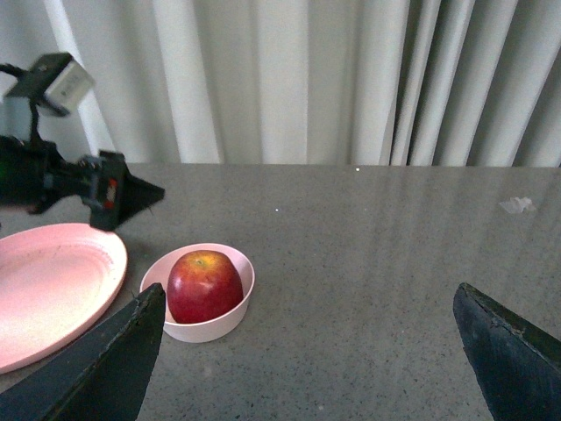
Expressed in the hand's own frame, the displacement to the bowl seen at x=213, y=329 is 7.6 cm to the left, 20.6 cm down and 17.0 cm forward.
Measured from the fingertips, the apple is 25.6 cm away.
